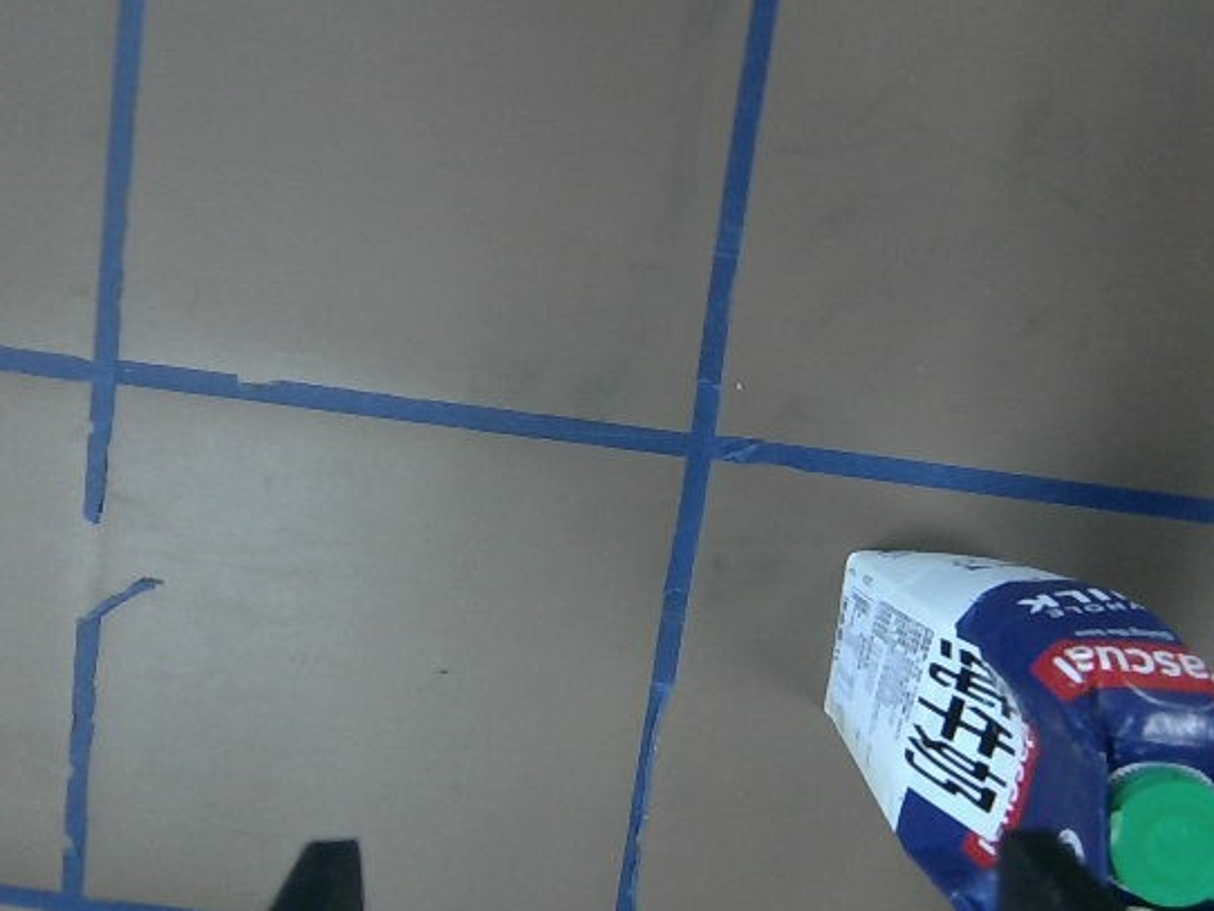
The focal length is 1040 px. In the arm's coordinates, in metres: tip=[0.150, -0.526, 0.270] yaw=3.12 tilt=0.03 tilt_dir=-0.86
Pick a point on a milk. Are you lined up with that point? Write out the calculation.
Milk: pixel (1038, 730)
Where the gripper would land: (640, 561)
Gap right in the image ≈ 0.101 m
Gap up in the image ≈ -0.021 m
Image right, in the arm's axes = (cos(yaw), sin(yaw)) = (cos(3.12), sin(3.12)) = (-1.000, 0.022)
Image up, in the arm's axes = (-sin(yaw), cos(yaw)) = (-0.022, -1.000)
Move = gap right × image right + gap up × image up = 0.101 × (-1.000, 0.022) + (-0.021) × (-0.022, -1.000) = (-0.101, 0.023) m
Target = tip + move = (0.150, -0.526) + (-0.101, 0.023) = (0.049, -0.503) m
Length of the move = √((-0.101)² + 0.023²) = 0.104 m
Lined up (within 0.02 m)? 0.104 ≥ 0.02, so no
